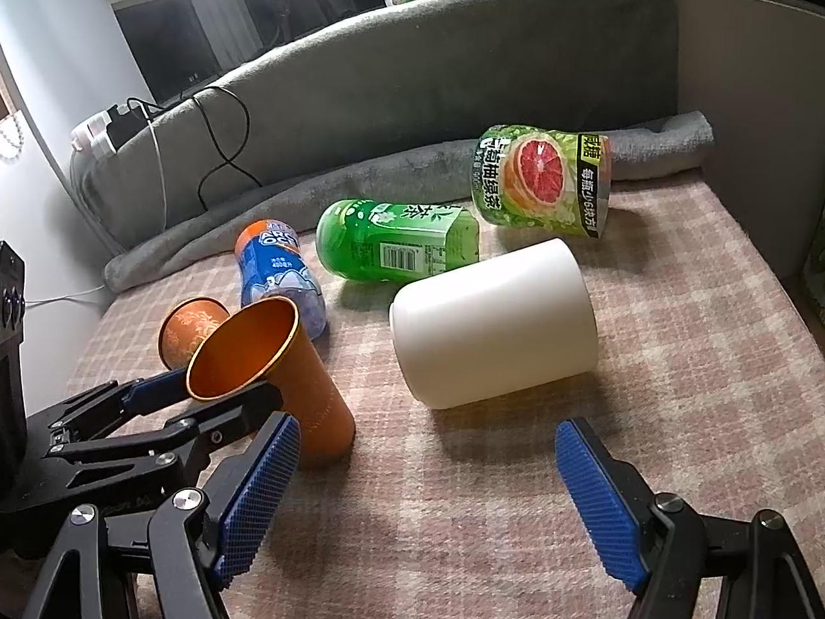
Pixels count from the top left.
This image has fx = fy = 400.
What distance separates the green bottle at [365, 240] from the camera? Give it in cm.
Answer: 27.8 centimeters
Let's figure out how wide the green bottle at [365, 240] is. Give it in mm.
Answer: 55 millimeters
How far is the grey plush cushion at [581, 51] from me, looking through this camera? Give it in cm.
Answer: 29.1 centimeters
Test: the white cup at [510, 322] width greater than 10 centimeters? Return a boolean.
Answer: false
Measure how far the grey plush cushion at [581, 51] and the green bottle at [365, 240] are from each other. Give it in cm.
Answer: 27.0 centimeters
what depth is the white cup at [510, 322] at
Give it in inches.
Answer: 6.9 inches
